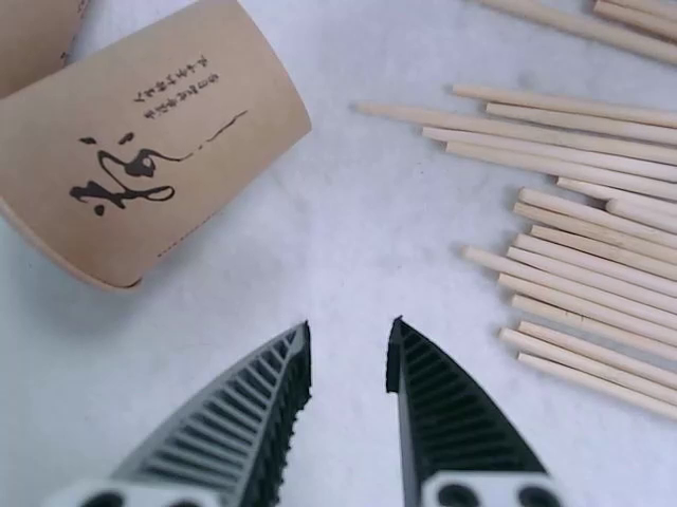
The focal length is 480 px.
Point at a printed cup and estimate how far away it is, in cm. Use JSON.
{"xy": [149, 180], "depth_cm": 13.7}
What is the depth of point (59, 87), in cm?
13.1
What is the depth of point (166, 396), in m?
0.197
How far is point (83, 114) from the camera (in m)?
0.129
